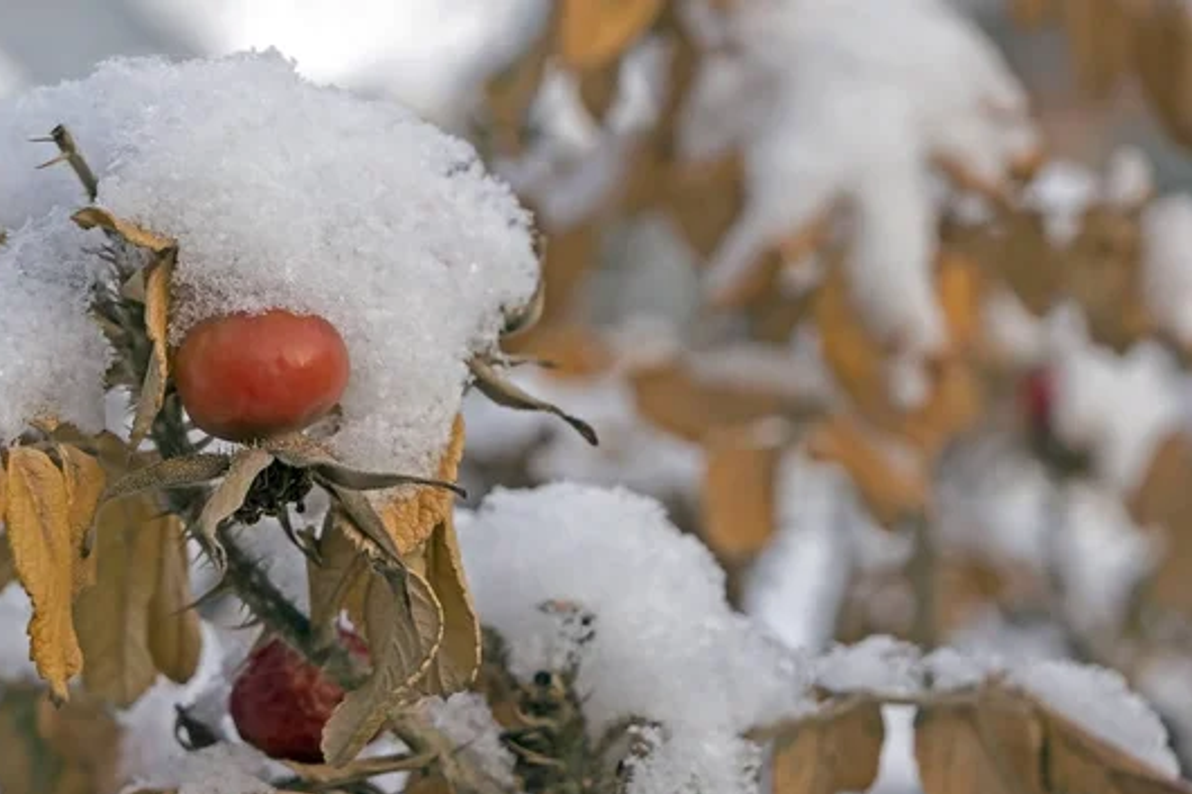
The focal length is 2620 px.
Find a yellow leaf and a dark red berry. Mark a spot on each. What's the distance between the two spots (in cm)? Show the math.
Yellow leaf: pixel (43, 561), depth ≈ 30.5 cm
Dark red berry: pixel (286, 700), depth ≈ 36.6 cm
Gap across the image ≈ 3.1 cm
Depth gap = 36.6 - 30.5 = 6.1 cm
Distance = √(gap across the image² + depth gap²) = √(3.1² + 6.1²) = 6.8 cm
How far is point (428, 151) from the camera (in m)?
0.345
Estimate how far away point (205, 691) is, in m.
0.396
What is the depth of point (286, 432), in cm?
31.4
